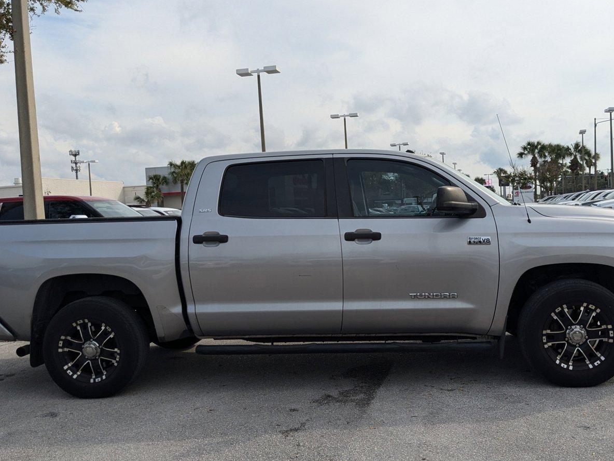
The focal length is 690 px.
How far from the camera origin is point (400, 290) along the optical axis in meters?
5.20

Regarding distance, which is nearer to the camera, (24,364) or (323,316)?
(323,316)

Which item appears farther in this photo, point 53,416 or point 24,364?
point 24,364

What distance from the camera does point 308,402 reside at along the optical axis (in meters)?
5.19

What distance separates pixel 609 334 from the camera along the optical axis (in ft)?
16.4

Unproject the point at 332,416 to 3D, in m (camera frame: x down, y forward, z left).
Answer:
(1.31, 4.81, -0.18)

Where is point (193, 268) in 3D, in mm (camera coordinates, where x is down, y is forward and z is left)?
(291, 5363, 873)

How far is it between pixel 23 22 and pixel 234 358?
5419 millimetres

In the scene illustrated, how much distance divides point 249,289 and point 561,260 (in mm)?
2386

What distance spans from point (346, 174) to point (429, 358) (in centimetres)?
202

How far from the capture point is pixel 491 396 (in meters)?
5.06

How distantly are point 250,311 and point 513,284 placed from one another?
2029 mm

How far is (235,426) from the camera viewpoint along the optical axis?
474cm

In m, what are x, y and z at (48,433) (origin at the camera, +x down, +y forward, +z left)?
(1.40, 4.85, 1.78)

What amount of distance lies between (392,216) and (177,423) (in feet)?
7.20

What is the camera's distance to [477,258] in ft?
16.8

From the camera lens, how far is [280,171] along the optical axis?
5.57 m

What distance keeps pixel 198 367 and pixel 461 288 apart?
8.85ft

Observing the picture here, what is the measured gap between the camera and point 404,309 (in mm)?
5208

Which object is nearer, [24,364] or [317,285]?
[317,285]

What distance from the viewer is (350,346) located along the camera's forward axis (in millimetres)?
5309
